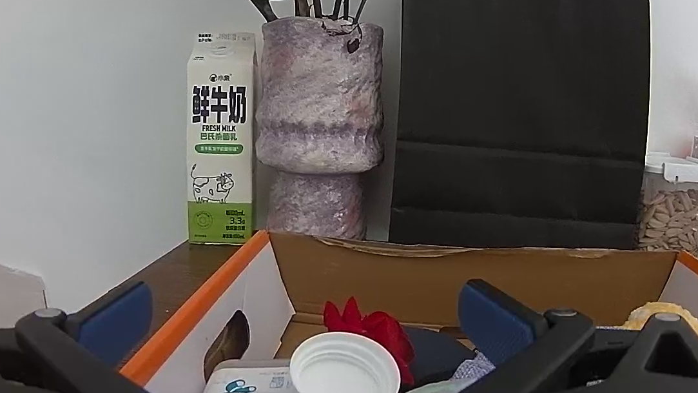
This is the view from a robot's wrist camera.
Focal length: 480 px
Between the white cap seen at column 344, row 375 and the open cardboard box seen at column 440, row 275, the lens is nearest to the white cap.
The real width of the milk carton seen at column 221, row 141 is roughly 7.1 centimetres.
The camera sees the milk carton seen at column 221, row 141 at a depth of 50.4 centimetres.
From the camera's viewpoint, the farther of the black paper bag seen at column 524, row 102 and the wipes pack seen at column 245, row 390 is the black paper bag.
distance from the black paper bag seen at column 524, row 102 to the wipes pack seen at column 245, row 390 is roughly 36.0 centimetres
